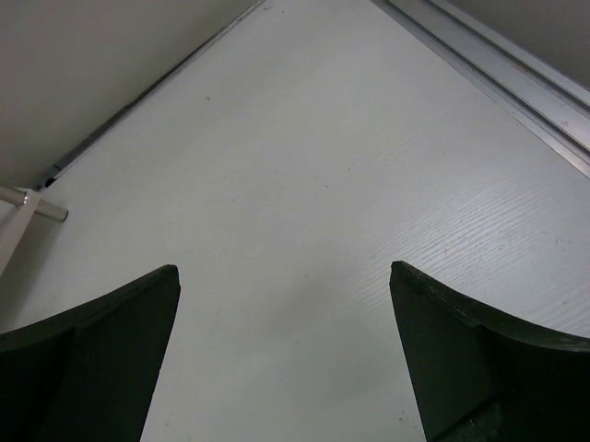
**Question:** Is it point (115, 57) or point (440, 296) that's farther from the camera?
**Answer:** point (115, 57)

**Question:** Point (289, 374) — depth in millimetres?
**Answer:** 329 millimetres

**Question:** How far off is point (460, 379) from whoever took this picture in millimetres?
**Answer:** 85 millimetres

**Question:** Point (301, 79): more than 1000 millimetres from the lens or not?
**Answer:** no

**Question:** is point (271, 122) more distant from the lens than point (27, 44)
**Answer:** no

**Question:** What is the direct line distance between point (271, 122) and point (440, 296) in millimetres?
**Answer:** 405 millimetres

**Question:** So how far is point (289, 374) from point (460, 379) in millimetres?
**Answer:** 267 millimetres

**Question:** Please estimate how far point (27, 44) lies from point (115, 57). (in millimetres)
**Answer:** 124 millimetres

